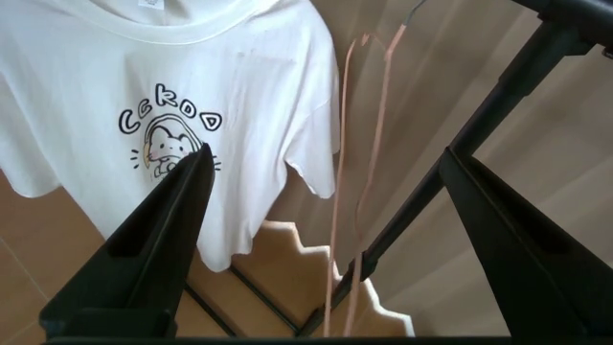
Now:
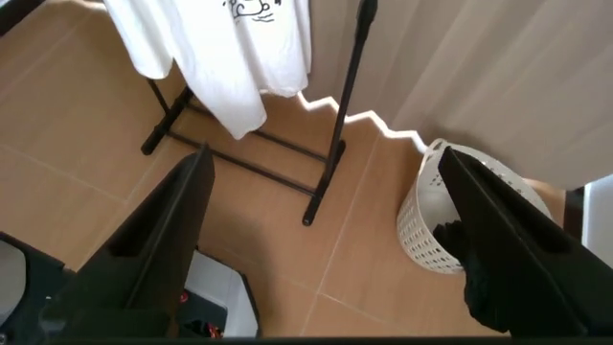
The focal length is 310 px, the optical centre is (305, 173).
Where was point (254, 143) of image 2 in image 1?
[230, 277]
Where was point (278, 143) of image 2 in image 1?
[255, 286]
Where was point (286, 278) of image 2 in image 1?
out of view
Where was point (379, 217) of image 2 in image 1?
out of view
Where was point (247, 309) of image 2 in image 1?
out of view
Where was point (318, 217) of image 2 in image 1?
out of view
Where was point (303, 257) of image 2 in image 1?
out of view
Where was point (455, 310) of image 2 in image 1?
out of view
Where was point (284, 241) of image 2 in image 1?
out of view
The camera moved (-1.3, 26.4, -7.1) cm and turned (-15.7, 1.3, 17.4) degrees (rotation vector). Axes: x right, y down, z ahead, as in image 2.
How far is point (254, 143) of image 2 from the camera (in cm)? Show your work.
Match in image 1: (230, 277)
Lens distortion: small
Without the rotation = (230, 277) rotated by (15.7, -1.3, -17.4) degrees = (248, 207)
Disparity in y = 207 - 143 = 64 px
Pixels from centre = 207 - 173 = 34 px
Depth = (focal length * move down - pixels from centre * move ahead) / disparity = (310 * 26.4 - 34 * (-7.1)) / 64 = (8184 - (-241.4)) / 64 = 8425.4 / 64 = 131.6 cm
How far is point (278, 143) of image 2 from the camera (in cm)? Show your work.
Match in image 1: (255, 286)
Lens distortion: small
Without the rotation = (255, 286) rotated by (15.7, -1.3, -17.4) degrees = (273, 208)
Disparity in y = 208 - 143 = 65 px
Pixels from centre = 208 - 173 = 35 px
Depth = (focal length * move down - pixels from centre * move ahead) / disparity = (310 * 26.4 - 35 * (-7.1)) / 65 = (8184 - (-248.5)) / 65 = 8432.5 / 65 = 129.7 cm
